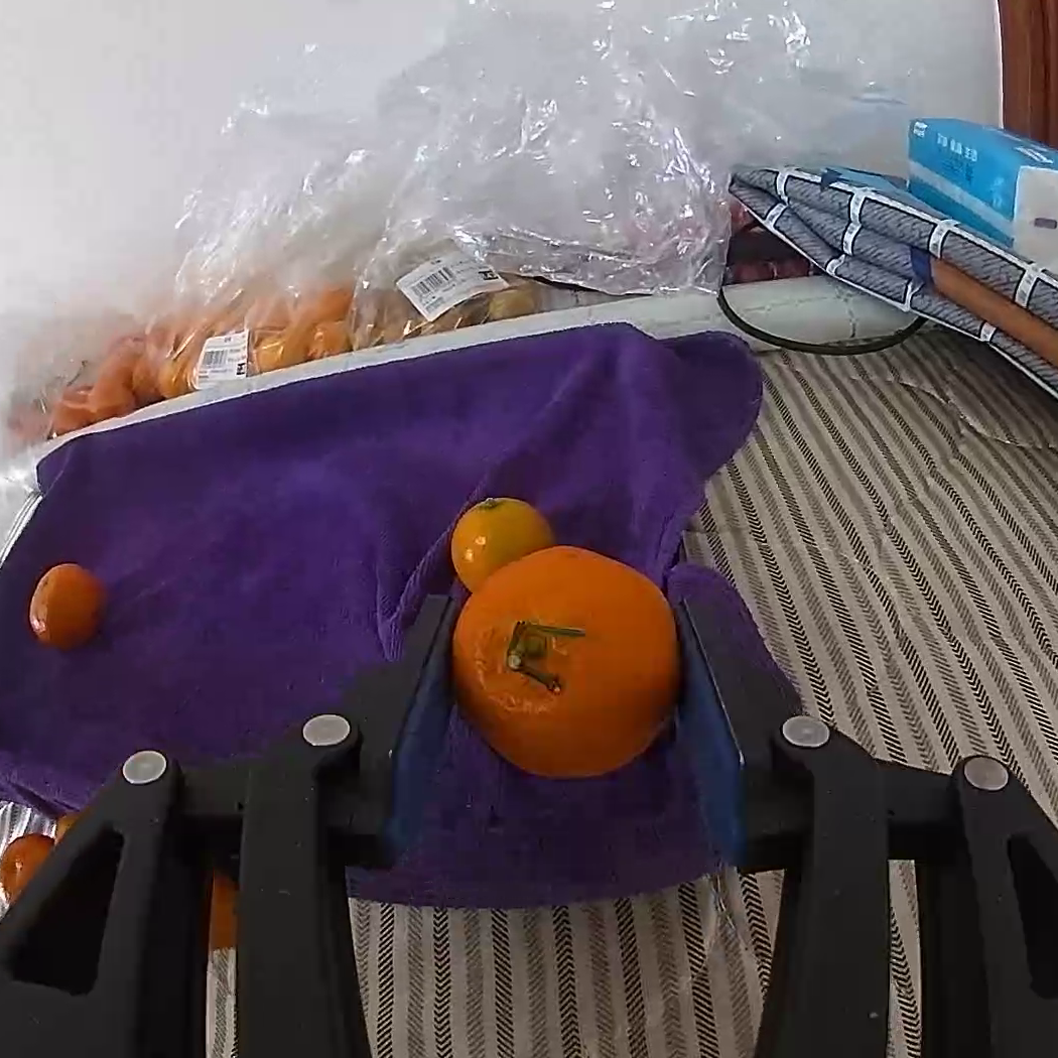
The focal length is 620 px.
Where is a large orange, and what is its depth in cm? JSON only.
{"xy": [565, 662], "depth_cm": 9.4}
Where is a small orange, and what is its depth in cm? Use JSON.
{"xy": [498, 538], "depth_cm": 18.3}
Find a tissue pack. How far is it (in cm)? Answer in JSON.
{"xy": [1017, 193], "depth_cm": 21.9}
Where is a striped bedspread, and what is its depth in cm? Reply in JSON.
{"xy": [956, 576], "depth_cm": 17.2}
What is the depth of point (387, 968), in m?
0.115
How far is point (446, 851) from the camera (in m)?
0.112
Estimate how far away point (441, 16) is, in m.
0.321
